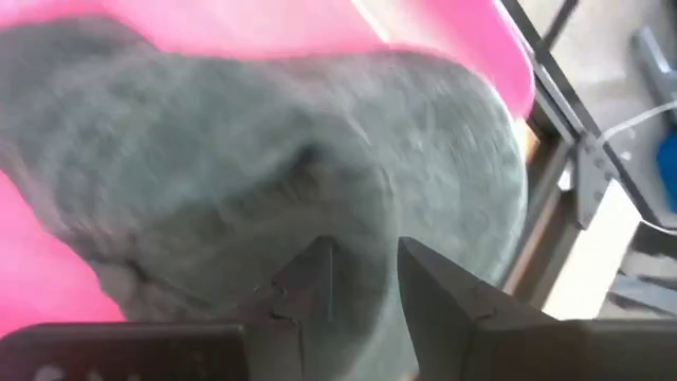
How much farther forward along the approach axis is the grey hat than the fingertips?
Approximately 0.7 inches

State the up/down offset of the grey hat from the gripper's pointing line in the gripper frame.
Up by 1.0 inches

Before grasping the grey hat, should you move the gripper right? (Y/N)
N

